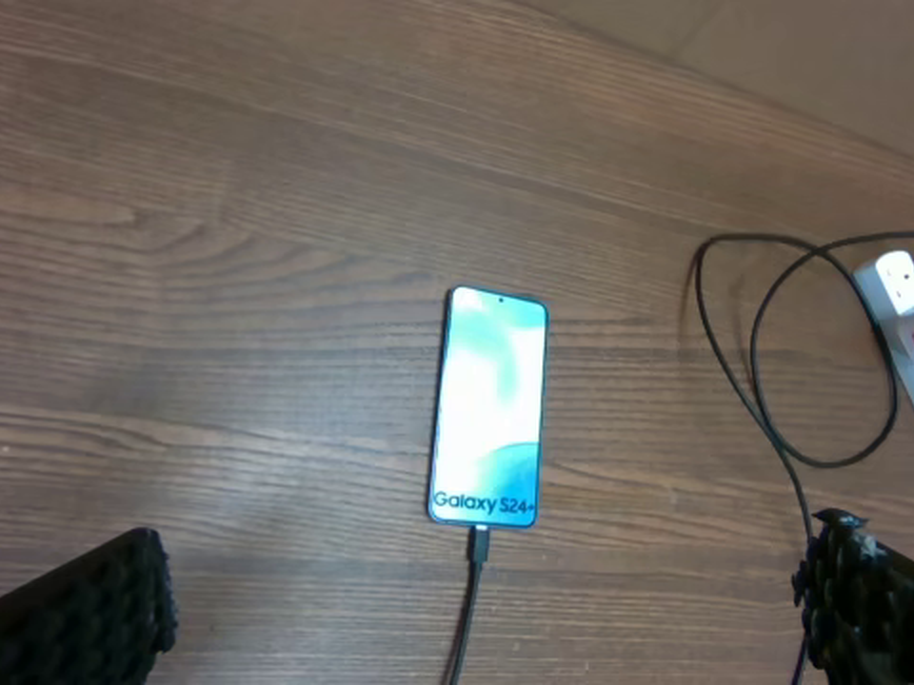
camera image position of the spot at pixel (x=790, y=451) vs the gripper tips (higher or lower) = higher
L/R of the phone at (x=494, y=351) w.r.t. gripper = right
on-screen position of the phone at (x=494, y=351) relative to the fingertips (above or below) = above
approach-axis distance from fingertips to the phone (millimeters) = 311
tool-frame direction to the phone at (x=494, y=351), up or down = down
